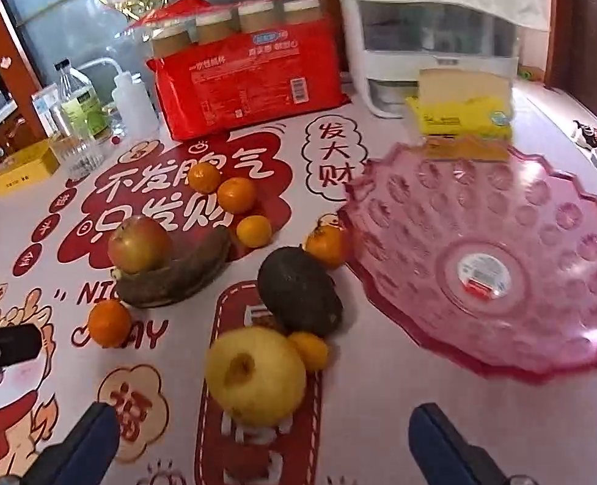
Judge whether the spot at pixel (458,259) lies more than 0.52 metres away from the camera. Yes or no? No
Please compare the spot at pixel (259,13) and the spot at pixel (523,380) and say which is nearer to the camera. The spot at pixel (523,380)
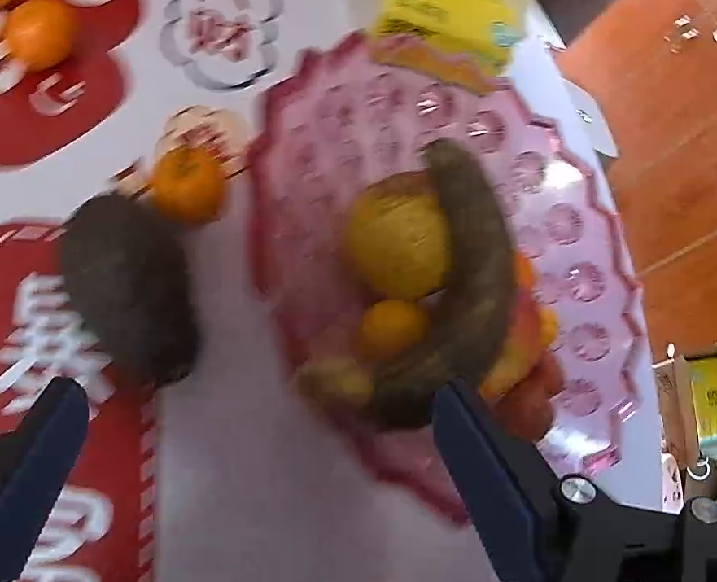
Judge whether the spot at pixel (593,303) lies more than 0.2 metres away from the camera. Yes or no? Yes
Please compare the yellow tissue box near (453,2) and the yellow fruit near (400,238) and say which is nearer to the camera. The yellow fruit
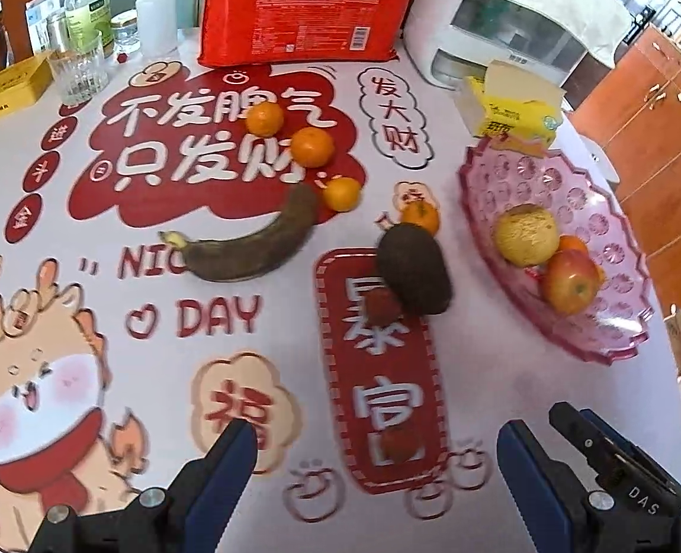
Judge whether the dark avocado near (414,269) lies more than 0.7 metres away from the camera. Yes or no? No
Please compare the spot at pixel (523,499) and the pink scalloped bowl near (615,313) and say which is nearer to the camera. The spot at pixel (523,499)
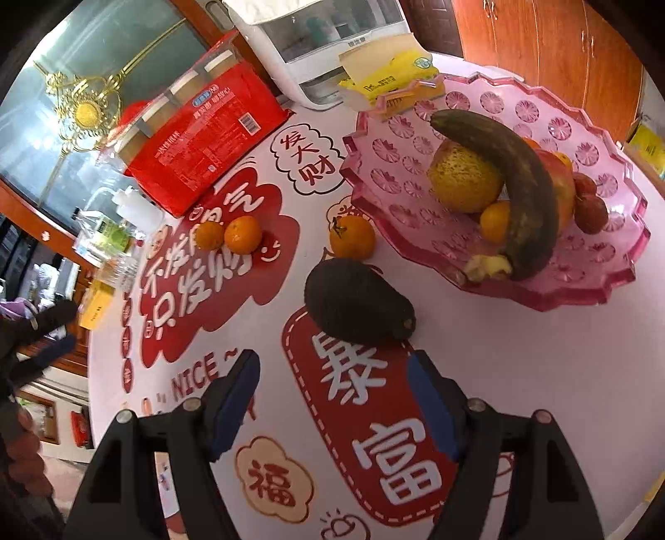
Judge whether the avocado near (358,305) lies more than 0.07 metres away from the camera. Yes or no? Yes
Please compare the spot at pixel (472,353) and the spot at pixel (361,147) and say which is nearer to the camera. The spot at pixel (472,353)
